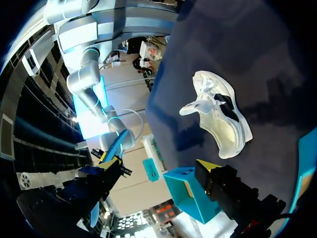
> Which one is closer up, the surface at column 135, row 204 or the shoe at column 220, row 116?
The shoe at column 220, row 116 is closer to the camera.
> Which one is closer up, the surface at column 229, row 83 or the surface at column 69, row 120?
The surface at column 229, row 83 is closer to the camera.
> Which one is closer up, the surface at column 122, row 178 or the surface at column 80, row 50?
The surface at column 80, row 50 is closer to the camera.
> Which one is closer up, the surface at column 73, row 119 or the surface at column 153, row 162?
The surface at column 153, row 162 is closer to the camera.
